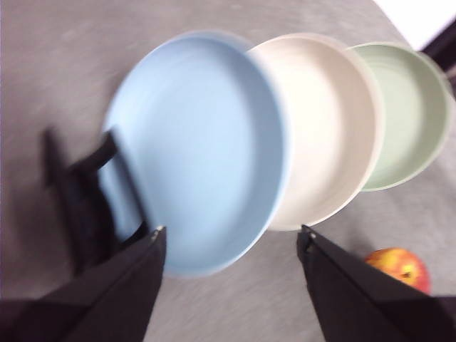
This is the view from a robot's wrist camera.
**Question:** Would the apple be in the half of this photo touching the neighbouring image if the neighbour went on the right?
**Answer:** yes

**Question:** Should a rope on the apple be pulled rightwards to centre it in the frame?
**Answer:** no

